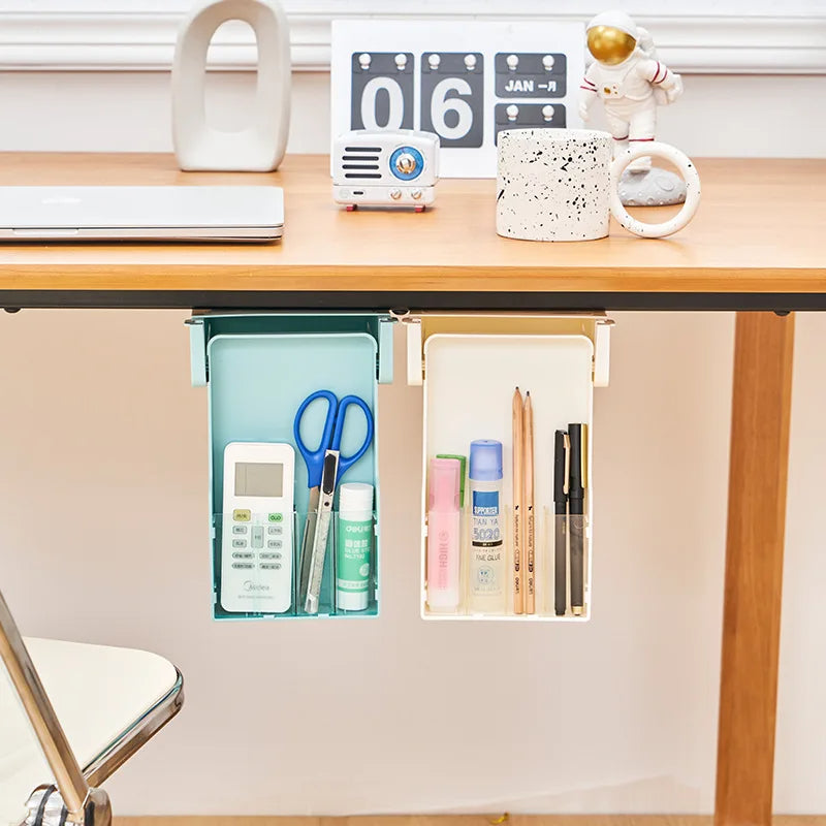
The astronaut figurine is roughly 0.1 m across.
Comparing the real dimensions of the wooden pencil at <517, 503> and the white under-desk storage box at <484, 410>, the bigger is the white under-desk storage box.
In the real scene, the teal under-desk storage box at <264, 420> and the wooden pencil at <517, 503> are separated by 0.2 m, point to point.
